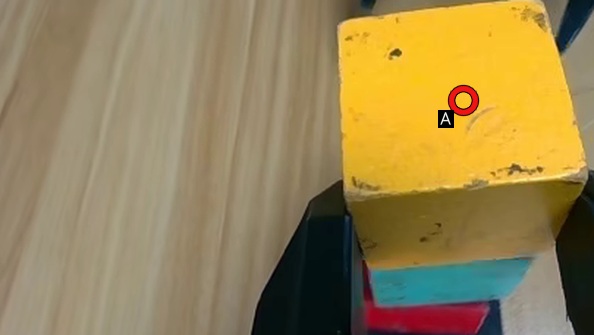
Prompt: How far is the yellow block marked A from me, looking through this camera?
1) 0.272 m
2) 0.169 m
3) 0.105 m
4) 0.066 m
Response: 3

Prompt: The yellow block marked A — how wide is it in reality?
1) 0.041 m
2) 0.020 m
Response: 1

